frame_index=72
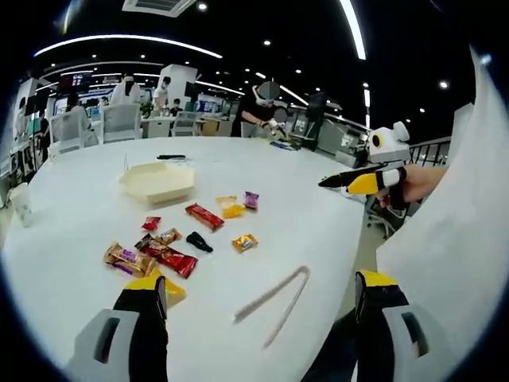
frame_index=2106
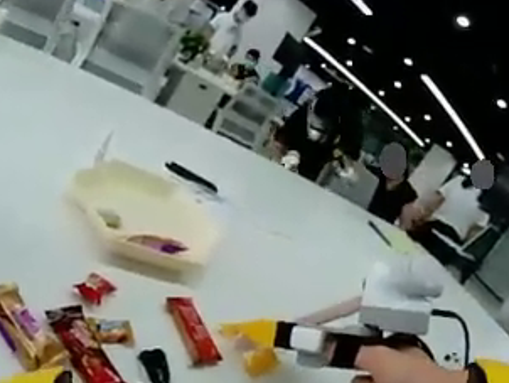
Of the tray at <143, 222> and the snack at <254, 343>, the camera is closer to the snack.
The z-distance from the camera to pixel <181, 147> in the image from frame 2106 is 33.5 in.
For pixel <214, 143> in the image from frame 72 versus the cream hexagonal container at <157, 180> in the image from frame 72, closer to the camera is the cream hexagonal container at <157, 180> in the image from frame 72.
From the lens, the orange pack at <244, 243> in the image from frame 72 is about 10.8 in away.
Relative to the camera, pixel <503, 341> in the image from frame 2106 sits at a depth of 44.8 in.
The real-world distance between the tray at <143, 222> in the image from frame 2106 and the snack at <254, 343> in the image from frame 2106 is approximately 8.7 in.
